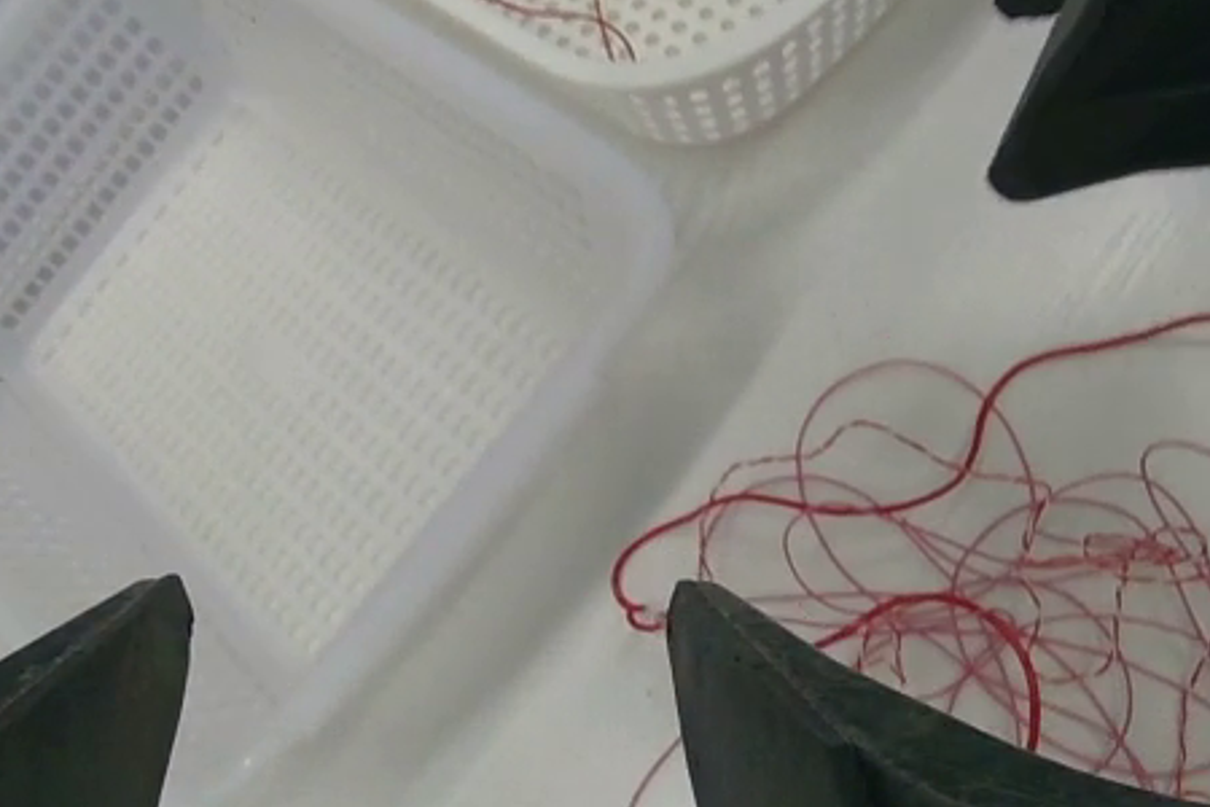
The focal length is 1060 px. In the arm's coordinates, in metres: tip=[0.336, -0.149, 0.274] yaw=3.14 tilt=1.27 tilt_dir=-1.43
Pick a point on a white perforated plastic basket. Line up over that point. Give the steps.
White perforated plastic basket: pixel (224, 286)
Going straight down, the gripper lands at: (755, 755)
Gap right in the image ~ -0.224 m
Gap up in the image ~ 0.228 m
Image right, in the arm's axes = (cos(yaw), sin(yaw)) = (cos(3.14), sin(3.14)) = (-1.000, 0.002)
Image up, in the arm's axes = (-sin(yaw), cos(yaw)) = (-0.002, -1.000)
Move = gap right * image right + gap up * image up = -0.224 * (-1.000, 0.002) + 0.228 * (-0.002, -1.000) = (0.224, -0.228) m
Target = tip + move = (0.336, -0.149) + (0.224, -0.228) = (0.560, -0.377) m
Distance to move = sqrt(0.224**2 + (-0.228)**2) = 0.320 m
Lined up before the move (within 0.02 m)? 0.320 >= 0.02, so no
